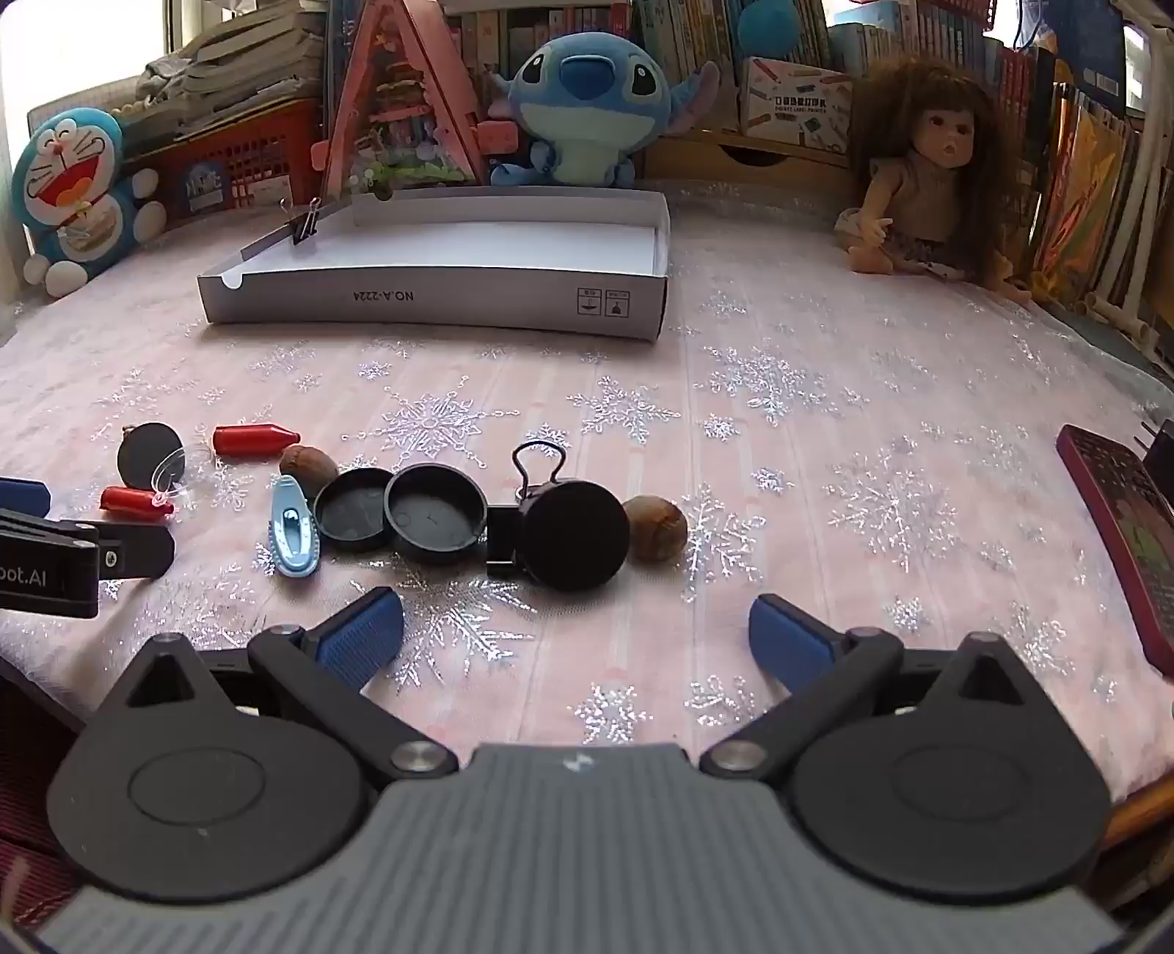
Input: Relative to the blue plush toy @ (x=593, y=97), is the black round disc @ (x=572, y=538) farther from or closer to the camera?
Output: closer
Input: which direction does the doll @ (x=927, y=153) need to be dragged to reach the blue plush toy, right or left?
Output: left
Input: Depth check: is the doll closer to or farther from the camera than the black round disc is? Answer closer or farther.
Output: farther
Input: Which way does the red crayon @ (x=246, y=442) need to move relative to the camera to reach the blue plush toy, farther or closer?
Output: farther
Input: Up or down in the image: which way must the red crayon move to reach the doll?
Output: up
Input: with the black round disc as reference, is the doll up or down in the image
Output: up
Input: Left or right: which way does the black round disc travel to reach the doll in this shot?
Output: right
